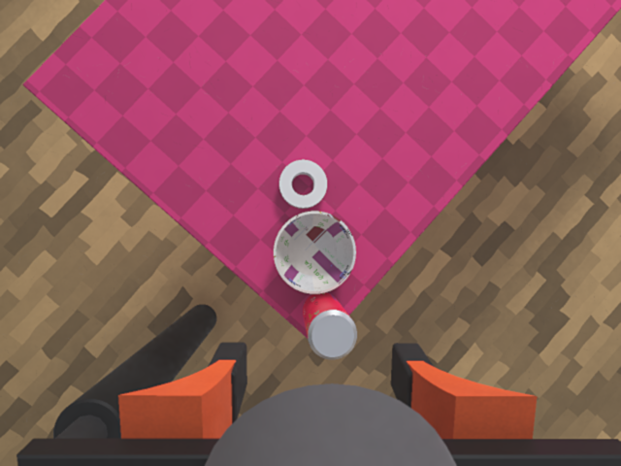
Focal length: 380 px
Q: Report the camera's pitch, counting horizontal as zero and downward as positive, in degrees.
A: 86
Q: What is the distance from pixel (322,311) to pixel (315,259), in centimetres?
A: 13
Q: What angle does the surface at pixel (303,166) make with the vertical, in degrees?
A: 89
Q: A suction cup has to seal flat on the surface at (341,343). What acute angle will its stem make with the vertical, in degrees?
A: 0
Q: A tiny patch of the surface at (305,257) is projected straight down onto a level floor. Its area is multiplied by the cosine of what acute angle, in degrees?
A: 0
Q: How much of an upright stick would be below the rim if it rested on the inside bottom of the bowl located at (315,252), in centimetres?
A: 5
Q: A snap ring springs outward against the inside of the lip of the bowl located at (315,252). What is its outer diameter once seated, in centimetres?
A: 10
